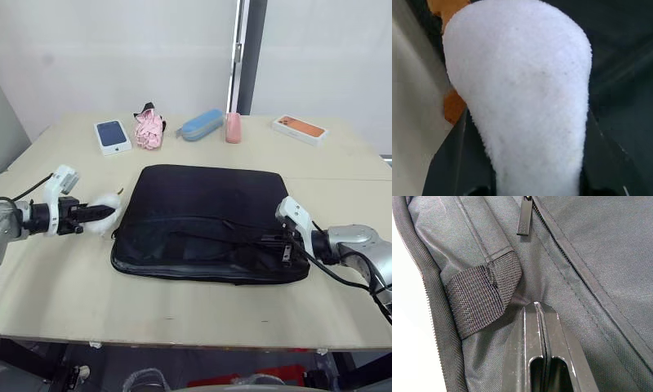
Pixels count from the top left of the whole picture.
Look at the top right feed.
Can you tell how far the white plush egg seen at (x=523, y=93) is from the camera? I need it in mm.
Roughly 60 millimeters
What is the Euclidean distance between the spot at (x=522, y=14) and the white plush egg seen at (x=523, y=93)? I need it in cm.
Roughly 2.0 centimeters
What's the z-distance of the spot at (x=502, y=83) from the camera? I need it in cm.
Roughly 6.1 centimeters
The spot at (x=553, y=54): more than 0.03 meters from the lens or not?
Yes
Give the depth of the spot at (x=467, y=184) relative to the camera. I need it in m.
Roughly 0.055 meters
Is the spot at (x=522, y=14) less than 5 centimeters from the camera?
No
